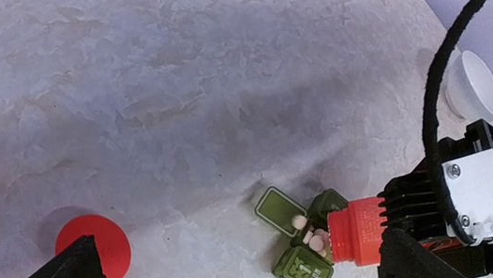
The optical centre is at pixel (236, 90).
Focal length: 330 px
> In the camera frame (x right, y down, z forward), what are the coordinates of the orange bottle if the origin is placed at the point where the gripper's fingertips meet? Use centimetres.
(8.3, 4.6, 10.9)
